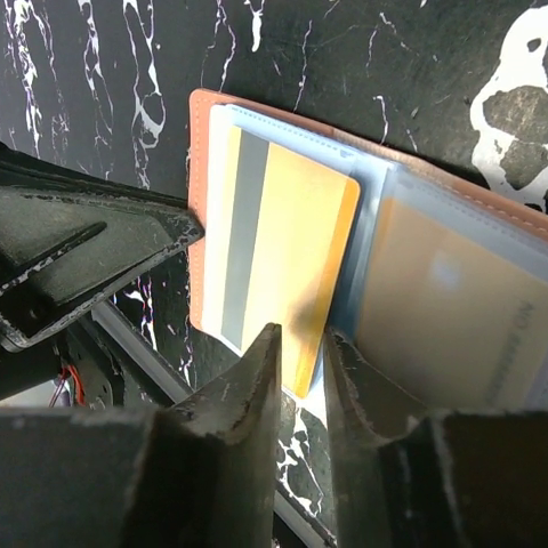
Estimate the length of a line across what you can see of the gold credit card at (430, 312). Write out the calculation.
True size ≈ 4.9 cm
Opposite edges: (367, 277), (538, 371)
Size in pixels = √((538 - 367)² + (371 - 277)²) = 195 px
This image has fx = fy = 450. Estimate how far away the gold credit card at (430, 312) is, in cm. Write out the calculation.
Depth = focal length · true size / size in pixels = 450 · 4.9 / 195 = 11.3 cm
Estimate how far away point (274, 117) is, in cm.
14.2
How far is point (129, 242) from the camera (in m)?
0.173
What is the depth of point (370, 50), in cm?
11.8
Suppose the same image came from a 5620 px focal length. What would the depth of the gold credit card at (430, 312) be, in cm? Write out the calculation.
Depth = focal length · true size / size in pixels = 5620 · 4.9 / 195 = 141.2 cm
